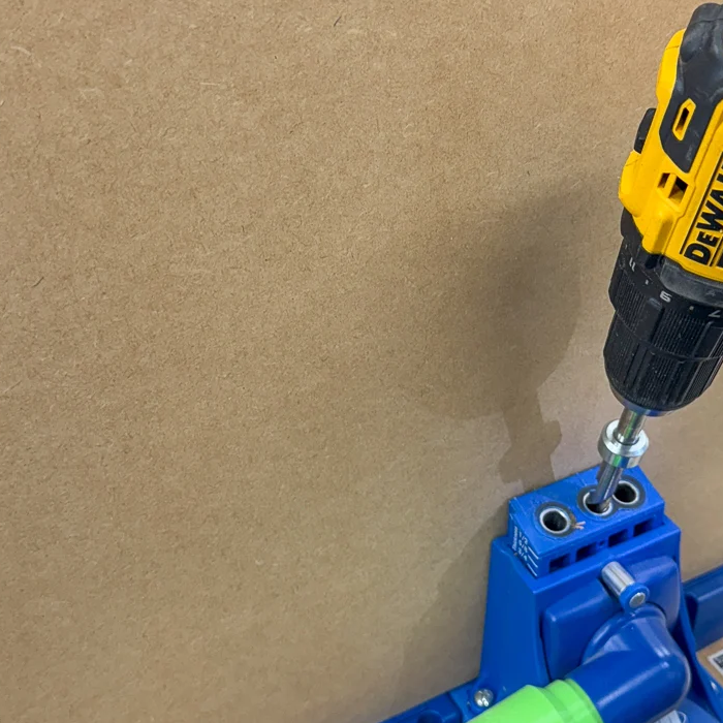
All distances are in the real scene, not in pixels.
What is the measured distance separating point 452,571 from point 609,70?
1.09 feet

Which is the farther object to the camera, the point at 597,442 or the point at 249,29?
the point at 597,442

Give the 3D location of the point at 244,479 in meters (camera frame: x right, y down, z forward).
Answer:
(-0.06, 0.06, 0.53)

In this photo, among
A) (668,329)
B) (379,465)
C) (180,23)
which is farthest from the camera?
(379,465)

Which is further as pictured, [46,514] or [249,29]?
[46,514]

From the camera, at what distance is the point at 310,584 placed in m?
0.59

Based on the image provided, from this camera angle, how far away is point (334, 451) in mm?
550

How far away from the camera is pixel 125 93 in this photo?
0.40 m

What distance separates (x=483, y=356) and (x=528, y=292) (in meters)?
0.04

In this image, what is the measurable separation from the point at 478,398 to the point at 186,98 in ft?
0.83

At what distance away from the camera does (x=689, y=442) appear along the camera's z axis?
69 cm

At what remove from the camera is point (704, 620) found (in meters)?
0.75

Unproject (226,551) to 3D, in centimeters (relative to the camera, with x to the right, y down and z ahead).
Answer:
(-7, 10, 55)

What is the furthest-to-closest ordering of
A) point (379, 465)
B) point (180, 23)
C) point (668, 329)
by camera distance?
point (379, 465), point (668, 329), point (180, 23)

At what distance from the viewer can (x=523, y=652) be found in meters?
0.63

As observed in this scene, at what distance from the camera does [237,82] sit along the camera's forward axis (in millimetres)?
412

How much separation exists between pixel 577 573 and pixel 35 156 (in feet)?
1.29

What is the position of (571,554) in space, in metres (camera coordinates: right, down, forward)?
(0.13, 0.12, 0.61)

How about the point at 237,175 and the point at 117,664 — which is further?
the point at 117,664

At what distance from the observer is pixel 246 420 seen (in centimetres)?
51

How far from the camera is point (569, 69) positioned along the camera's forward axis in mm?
478

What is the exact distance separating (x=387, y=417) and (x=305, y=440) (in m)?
0.05

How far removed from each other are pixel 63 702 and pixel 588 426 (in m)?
0.35
